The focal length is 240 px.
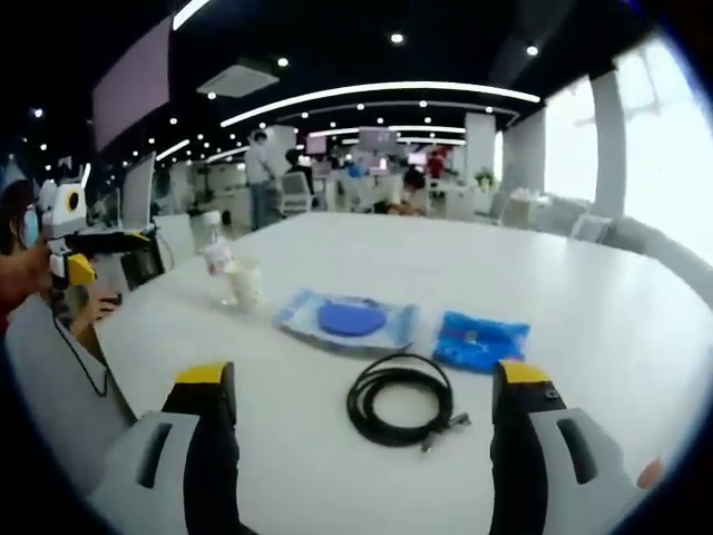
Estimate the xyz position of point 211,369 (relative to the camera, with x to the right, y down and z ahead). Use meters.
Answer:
(-0.066, 0.047, 0.081)

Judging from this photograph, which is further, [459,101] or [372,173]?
[459,101]

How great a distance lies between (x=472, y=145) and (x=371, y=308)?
18.893 feet

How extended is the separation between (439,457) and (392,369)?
0.414ft

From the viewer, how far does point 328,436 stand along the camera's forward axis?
18.4cm

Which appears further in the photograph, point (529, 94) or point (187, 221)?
point (529, 94)

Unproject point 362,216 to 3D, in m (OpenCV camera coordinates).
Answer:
(0.009, -0.228, 1.143)

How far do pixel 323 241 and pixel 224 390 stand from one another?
72.4cm

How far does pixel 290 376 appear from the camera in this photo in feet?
0.851

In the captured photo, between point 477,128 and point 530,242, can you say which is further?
point 477,128

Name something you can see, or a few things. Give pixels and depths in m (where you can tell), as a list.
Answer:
- distant people [259, 165]: 3.293 m
- coiled cable [402, 402]
- desk [534, 269]: 0.529 m

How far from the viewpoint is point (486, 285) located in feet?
1.517

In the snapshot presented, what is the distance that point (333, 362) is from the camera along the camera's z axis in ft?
0.932

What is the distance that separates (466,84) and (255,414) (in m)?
4.635

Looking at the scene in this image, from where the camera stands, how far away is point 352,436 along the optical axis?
0.185 metres

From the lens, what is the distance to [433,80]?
3053 mm

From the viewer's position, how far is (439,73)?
2.967 metres

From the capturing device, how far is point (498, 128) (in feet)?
15.172
